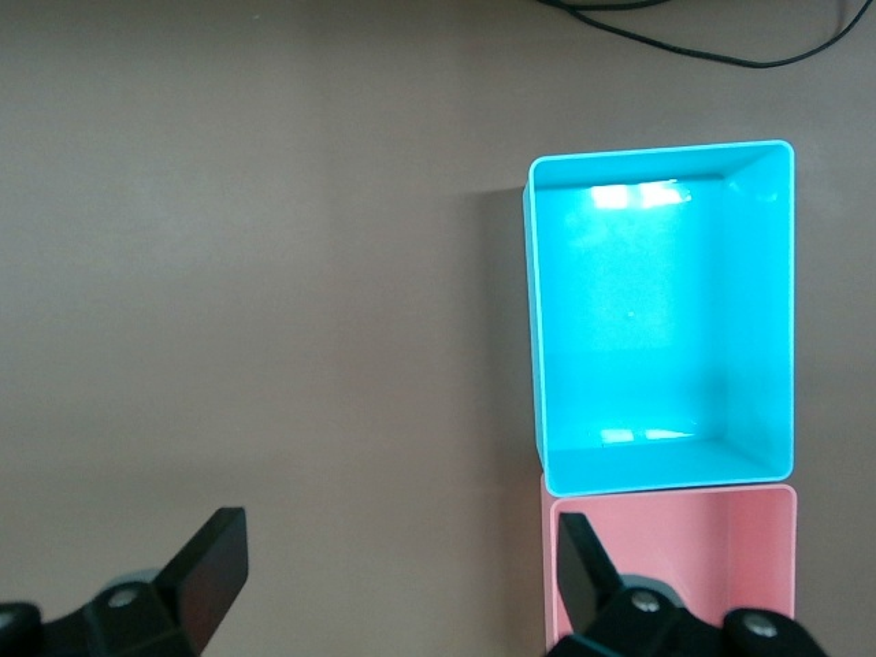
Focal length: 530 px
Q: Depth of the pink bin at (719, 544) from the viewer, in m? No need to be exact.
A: 0.62
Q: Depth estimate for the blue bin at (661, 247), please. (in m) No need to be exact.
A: 0.59
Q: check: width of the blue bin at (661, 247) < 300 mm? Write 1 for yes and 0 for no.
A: 1
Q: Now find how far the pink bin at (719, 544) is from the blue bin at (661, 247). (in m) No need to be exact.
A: 0.36
